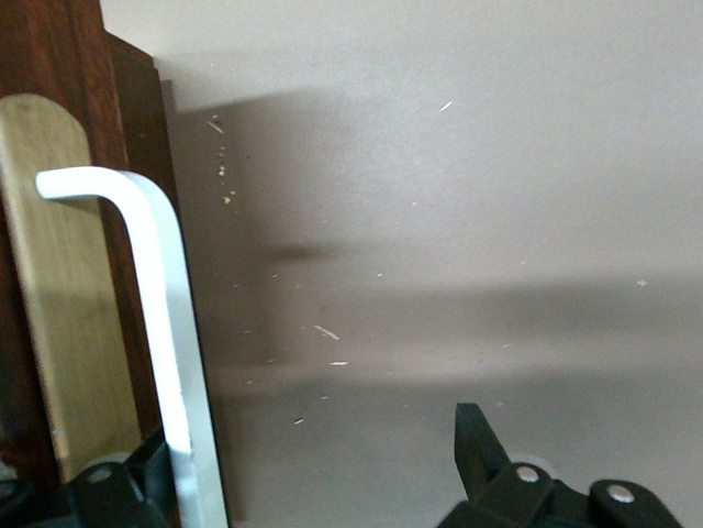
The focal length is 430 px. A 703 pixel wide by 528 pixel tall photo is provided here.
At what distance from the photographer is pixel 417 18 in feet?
0.764

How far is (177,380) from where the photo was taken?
11.8 cm

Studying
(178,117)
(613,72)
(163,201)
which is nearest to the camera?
(163,201)

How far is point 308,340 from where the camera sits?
0.274 meters

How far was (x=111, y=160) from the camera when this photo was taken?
0.150 metres

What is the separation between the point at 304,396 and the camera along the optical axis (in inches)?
11.04

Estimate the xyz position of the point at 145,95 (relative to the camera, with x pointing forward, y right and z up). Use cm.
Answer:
(25.0, -12.4, 10.3)

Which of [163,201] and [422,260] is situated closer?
[163,201]

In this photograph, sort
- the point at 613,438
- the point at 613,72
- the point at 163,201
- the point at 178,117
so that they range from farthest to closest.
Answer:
the point at 178,117, the point at 613,438, the point at 613,72, the point at 163,201

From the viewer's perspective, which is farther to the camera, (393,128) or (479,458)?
(393,128)

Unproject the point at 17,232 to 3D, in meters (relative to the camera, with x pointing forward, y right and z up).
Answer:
(0.117, -0.094, 0.010)

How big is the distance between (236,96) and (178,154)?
2.11 inches

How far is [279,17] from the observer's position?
9.74 inches

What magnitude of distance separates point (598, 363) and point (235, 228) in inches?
9.12

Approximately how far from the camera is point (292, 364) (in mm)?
279

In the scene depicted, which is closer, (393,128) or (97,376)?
(97,376)

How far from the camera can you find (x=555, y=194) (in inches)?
9.14

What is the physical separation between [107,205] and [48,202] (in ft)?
0.061

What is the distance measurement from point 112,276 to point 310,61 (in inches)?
6.79

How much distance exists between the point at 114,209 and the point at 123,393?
0.202 feet

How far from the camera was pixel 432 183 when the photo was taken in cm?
24.4

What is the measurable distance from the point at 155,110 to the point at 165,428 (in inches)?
8.21

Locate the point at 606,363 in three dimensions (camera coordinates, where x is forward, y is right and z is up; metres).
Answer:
(0.240, 0.143, -0.054)
